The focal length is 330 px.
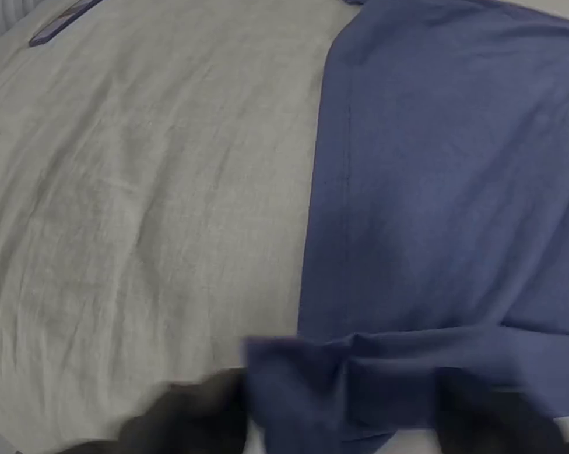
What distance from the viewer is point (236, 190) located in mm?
179

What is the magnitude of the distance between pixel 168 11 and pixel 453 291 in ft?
1.358

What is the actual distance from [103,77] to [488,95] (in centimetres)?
33.5

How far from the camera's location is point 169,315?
0.491 ft

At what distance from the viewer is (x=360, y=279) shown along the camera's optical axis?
0.472 feet

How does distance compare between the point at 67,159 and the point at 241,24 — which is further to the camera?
the point at 241,24

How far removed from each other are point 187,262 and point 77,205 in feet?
0.320

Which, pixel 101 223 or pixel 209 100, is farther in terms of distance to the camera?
pixel 209 100

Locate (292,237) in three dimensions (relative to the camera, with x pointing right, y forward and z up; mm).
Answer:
(4, 161, -5)

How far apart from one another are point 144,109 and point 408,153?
0.192m

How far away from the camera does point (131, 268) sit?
0.538ft

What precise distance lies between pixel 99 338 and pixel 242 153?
129mm

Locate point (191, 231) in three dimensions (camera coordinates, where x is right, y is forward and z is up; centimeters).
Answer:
(-4.9, 17.0, -0.2)

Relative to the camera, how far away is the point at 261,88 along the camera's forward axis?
22.1cm

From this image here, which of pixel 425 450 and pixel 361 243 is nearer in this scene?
pixel 425 450

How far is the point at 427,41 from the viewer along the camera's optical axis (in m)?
0.237

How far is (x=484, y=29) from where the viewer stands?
0.248m

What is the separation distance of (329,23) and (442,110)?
5.72 inches

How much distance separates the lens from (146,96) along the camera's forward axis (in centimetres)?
23.9

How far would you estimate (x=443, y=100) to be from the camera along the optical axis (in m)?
0.197

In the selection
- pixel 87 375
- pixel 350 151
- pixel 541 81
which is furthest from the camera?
pixel 541 81

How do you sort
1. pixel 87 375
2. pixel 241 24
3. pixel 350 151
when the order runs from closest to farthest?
1. pixel 87 375
2. pixel 350 151
3. pixel 241 24

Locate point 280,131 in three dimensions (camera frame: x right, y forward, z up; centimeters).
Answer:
(-0.4, 19.7, 5.8)
